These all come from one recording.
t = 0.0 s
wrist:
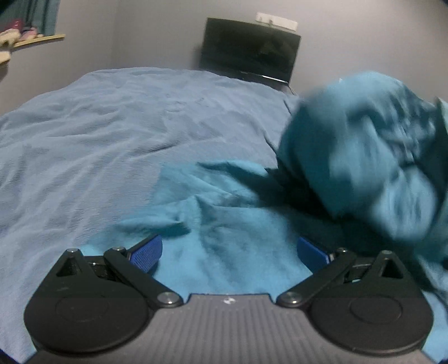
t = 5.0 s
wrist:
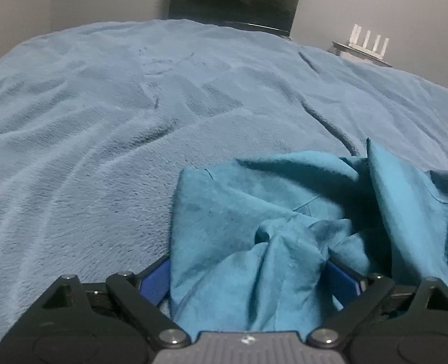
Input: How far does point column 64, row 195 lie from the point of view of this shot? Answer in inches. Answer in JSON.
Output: {"answer_in": 6.2}
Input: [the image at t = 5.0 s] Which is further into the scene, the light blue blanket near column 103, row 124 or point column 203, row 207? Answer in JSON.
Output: {"answer": "light blue blanket near column 103, row 124"}
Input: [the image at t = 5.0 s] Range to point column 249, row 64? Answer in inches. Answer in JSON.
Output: {"answer_in": 18.8}
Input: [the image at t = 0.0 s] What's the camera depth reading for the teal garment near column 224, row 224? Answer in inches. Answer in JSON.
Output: {"answer_in": 8.4}
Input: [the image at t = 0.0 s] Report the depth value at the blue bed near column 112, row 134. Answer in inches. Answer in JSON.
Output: {"answer_in": 13.6}
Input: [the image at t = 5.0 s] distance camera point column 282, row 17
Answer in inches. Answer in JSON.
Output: {"answer_in": 53.9}
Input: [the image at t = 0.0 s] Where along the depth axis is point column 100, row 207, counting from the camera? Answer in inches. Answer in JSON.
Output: {"answer_in": 8.2}
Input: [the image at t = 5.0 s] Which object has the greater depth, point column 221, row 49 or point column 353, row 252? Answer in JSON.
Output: {"answer": "point column 221, row 49"}
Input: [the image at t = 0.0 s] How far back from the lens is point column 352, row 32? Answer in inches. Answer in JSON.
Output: {"answer_in": 48.5}
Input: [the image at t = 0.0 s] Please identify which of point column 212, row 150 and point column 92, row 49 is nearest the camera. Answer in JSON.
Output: {"answer": "point column 212, row 150"}
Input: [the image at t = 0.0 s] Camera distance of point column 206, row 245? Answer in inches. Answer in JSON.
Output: {"answer_in": 7.8}
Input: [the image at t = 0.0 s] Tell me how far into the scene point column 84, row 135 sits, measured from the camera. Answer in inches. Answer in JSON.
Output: {"answer_in": 12.8}
